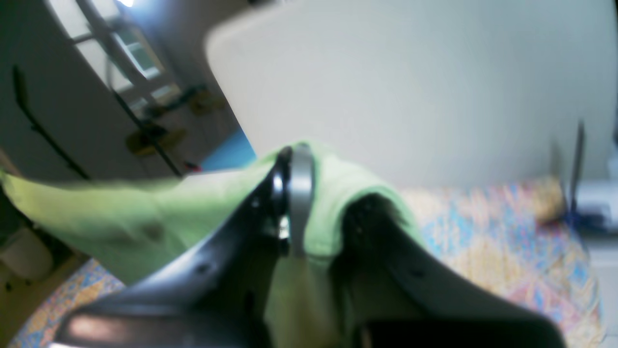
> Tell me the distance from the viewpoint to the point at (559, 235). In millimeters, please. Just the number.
440
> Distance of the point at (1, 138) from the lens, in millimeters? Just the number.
1656
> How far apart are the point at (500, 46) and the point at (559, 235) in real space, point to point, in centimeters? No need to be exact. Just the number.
33
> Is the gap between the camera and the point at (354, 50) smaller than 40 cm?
no
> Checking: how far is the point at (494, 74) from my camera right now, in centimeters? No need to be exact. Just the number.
45
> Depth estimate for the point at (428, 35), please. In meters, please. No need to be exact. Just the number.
0.45
